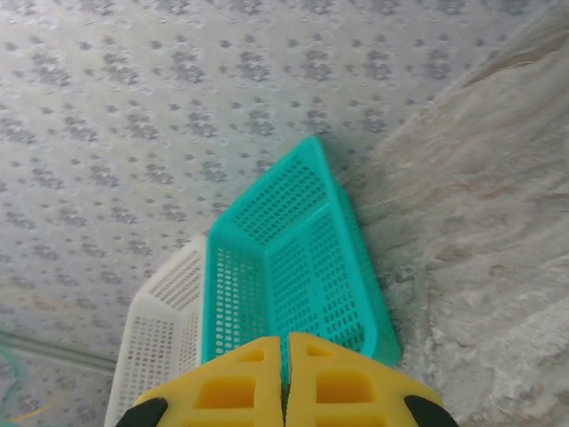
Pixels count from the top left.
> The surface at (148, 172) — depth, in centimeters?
60.2 cm
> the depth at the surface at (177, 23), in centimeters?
45.8 cm
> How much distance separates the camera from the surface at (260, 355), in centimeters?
8.1 cm
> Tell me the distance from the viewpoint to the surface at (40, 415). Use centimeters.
82.1 cm
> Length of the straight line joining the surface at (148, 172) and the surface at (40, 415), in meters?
0.642 m
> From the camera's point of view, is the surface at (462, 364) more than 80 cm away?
no
